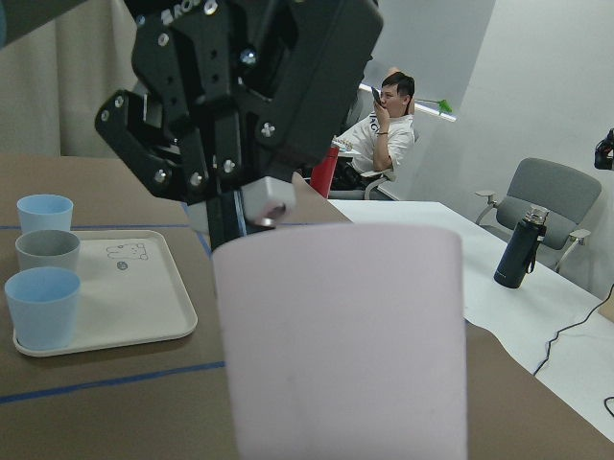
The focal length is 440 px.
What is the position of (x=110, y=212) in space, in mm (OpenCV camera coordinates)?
(-399, -33, 897)

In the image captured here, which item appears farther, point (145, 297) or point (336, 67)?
point (145, 297)

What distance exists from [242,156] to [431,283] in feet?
0.273

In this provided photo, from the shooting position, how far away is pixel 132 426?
46.7 cm

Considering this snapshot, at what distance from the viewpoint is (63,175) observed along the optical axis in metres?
1.010

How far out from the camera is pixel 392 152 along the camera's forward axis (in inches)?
105.47

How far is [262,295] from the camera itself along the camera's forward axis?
121 millimetres

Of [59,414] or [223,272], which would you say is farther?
[59,414]

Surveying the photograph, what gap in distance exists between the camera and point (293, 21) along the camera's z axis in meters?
0.167

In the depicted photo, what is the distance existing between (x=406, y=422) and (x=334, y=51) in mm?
121

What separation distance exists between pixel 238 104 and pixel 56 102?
1630 mm

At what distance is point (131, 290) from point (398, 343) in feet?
2.087

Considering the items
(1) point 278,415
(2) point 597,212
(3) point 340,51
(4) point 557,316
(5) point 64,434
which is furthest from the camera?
(2) point 597,212

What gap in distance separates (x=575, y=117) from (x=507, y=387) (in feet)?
7.674

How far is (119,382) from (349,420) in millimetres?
480

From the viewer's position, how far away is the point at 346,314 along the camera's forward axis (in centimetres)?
11.4

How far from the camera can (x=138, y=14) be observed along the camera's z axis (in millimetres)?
195

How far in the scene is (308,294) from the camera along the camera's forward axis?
0.378ft

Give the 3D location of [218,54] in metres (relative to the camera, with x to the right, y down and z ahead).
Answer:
(-0.034, -0.066, 0.167)

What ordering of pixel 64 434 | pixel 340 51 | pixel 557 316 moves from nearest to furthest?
pixel 340 51, pixel 64 434, pixel 557 316

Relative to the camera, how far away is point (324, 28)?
153 millimetres

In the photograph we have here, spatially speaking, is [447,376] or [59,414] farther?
[59,414]

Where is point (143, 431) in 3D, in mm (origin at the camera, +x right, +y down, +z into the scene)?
(-173, 214, 465)
